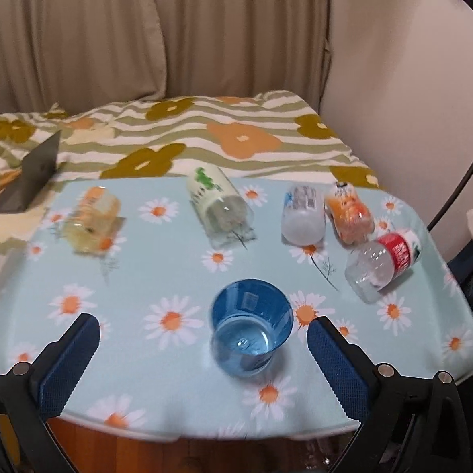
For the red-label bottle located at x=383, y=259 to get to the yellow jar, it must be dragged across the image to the left.
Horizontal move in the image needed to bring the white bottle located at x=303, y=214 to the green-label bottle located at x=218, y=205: left.
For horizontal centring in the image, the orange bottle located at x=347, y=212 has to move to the left.
